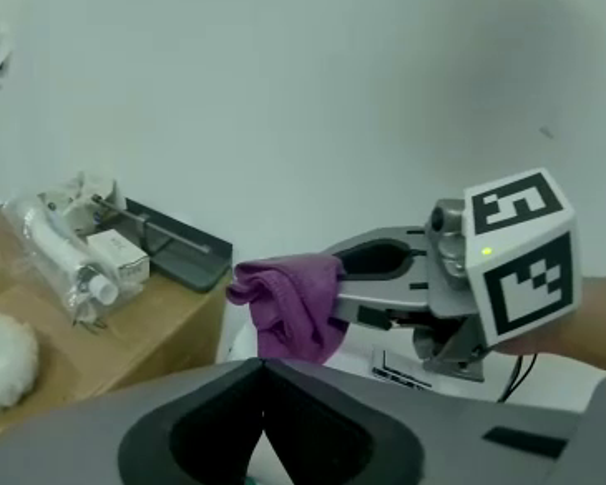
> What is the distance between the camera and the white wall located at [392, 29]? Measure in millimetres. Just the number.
277
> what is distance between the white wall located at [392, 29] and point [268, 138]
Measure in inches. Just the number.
9.5
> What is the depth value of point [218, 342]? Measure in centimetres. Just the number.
55.1
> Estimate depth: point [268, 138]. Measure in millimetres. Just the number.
371
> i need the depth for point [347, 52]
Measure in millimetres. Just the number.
302
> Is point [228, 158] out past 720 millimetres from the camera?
no
